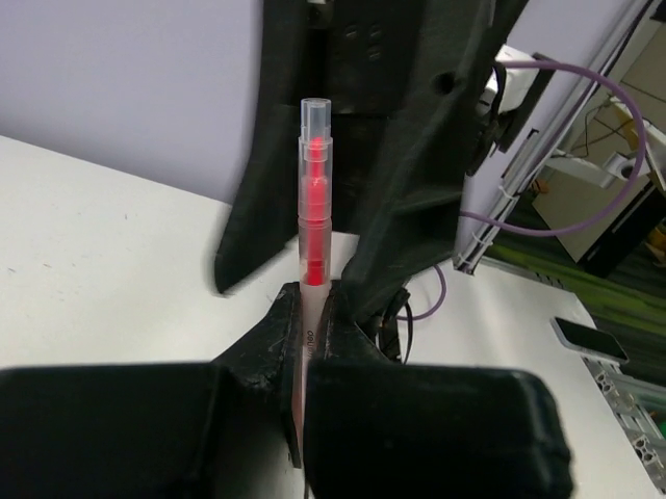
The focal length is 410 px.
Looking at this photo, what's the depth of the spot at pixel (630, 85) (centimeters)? 272.2
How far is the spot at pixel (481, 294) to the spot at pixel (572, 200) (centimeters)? 308.2
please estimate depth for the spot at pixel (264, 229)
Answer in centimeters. 14.6
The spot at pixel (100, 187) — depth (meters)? 0.685
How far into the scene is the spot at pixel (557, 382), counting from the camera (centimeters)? 68.0
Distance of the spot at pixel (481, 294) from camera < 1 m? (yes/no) Yes.
